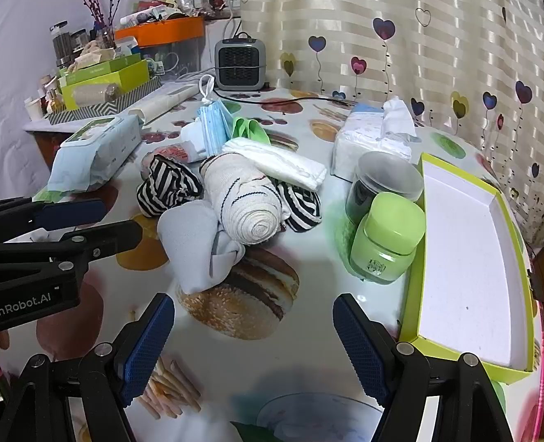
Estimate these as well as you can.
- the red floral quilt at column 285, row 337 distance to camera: Can't see any red floral quilt
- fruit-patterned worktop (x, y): column 294, row 371
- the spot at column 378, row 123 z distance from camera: 26.6 cm
